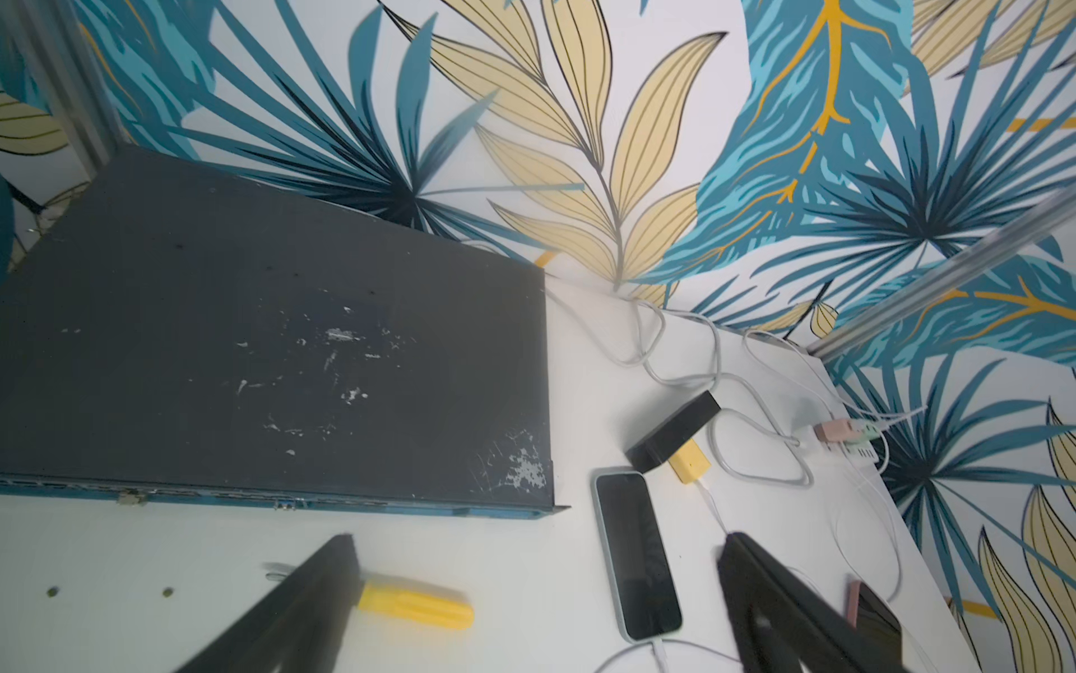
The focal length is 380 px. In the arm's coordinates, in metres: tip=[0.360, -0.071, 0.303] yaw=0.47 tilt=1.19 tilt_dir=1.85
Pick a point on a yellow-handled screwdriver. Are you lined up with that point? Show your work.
Yellow-handled screwdriver: pixel (383, 599)
Spot straight below the gripper: (380, 622)
Offset right in the image ≈ -0.003 m
Offset up in the image ≈ 0.013 m
Image right, in the arm's axes = (cos(yaw), sin(yaw)) = (cos(0.47), sin(0.47)) = (0.892, 0.453)
Image up, in the arm's axes = (-sin(yaw), cos(yaw)) = (-0.453, 0.892)
Move = offset right × image right + offset up × image up = -0.003 × (0.892, 0.453) + 0.013 × (-0.453, 0.892) = (-0.009, 0.010) m
Target = tip + move = (0.360, -0.071) + (-0.009, 0.010) = (0.351, -0.061) m
Length of the move = √((-0.009)² + 0.010²) = 0.013 m
Lined up (within 0.02 m)? 0.013 < 0.02, so yes
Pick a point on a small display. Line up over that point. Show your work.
Small display: pixel (652, 618)
Spot straight below the gripper: (380, 622)
Offset right in the image ≈ 0.255 m
Offset up in the image ≈ 0.007 m
Image right, in the arm's axes = (cos(yaw), sin(yaw)) = (cos(0.47), sin(0.47)) = (0.892, 0.453)
Image up, in the arm's axes = (-sin(yaw), cos(yaw)) = (-0.453, 0.892)
Move = offset right × image right + offset up × image up = 0.255 × (0.892, 0.453) + 0.007 × (-0.453, 0.892) = (0.224, 0.122) m
Target = tip + move = (0.360, -0.071) + (0.224, 0.122) = (0.584, 0.051) m
Length of the move = √(0.224² + 0.122²) = 0.255 m
Lined up to begin with (within 0.02 m)? 0.255 ≥ 0.02, so no
